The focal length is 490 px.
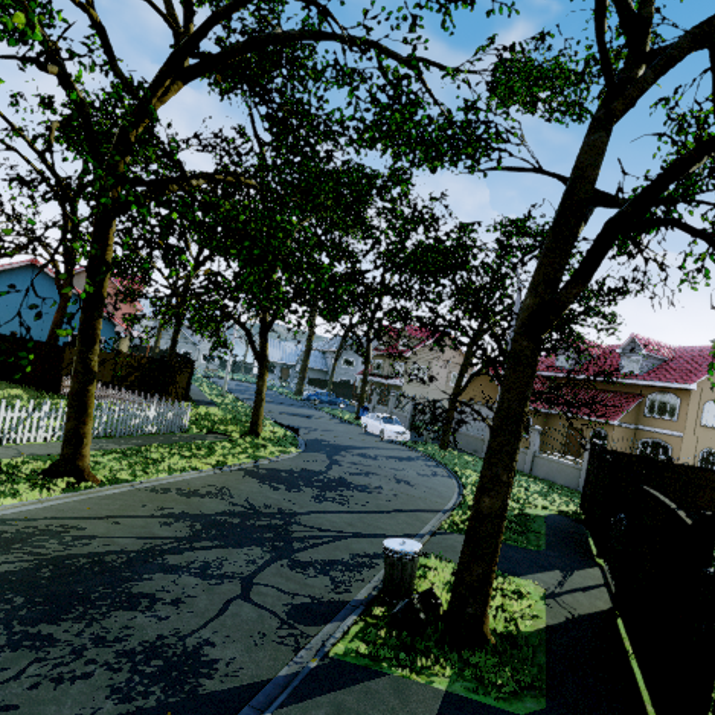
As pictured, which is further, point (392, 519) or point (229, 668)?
point (392, 519)

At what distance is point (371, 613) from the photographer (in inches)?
296

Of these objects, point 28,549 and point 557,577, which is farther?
point 557,577

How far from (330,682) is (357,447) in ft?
62.8

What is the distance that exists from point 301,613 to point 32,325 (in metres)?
33.5

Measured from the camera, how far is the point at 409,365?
160 ft

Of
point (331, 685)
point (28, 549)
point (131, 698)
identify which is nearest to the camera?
point (131, 698)

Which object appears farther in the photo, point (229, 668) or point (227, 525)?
point (227, 525)

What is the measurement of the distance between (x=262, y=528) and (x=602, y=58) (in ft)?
34.5

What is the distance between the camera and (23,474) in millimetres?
11536

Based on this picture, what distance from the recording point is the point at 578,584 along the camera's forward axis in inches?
381

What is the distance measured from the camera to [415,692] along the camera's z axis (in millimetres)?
5550

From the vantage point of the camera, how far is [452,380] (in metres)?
50.7

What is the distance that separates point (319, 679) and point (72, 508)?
6980 millimetres

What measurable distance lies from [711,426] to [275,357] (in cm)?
6095

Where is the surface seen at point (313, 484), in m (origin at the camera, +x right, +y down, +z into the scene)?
(-1.35, 4.04, 15.45)

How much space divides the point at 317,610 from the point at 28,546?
4.80 metres

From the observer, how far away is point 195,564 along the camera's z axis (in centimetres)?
838

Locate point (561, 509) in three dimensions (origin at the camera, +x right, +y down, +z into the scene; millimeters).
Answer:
(7423, 5557, 16845)

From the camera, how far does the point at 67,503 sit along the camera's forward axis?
414 inches

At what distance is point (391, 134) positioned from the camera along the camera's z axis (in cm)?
887

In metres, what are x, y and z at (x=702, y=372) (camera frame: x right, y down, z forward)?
(21.02, 0.96, 27.88)

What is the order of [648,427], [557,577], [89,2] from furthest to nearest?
1. [648,427]
2. [89,2]
3. [557,577]
